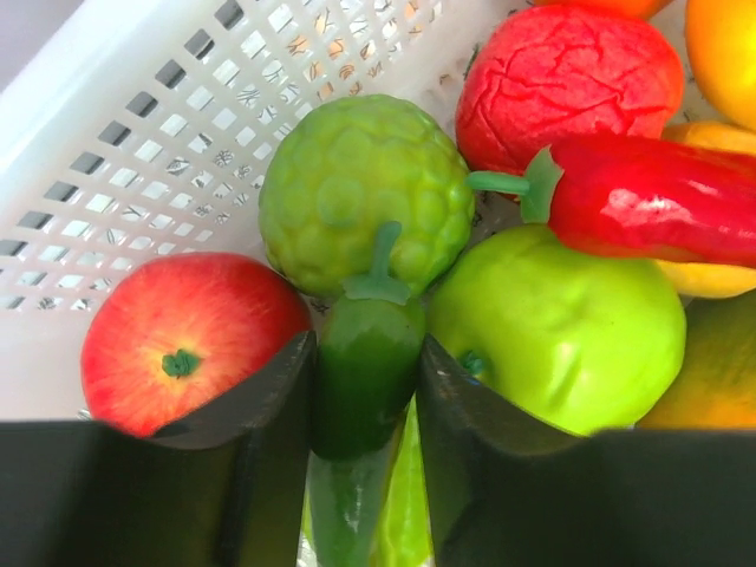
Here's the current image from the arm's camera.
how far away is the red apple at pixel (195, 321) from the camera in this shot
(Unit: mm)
roughly 134 millimeters
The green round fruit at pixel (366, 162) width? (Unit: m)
roughly 0.068 meters
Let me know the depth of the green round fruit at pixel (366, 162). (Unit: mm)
roughly 127 millimeters
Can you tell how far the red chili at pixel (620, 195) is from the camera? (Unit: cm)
roughly 11.2 centimeters
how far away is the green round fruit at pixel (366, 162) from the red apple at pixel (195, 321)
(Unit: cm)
roughly 6.7 centimeters
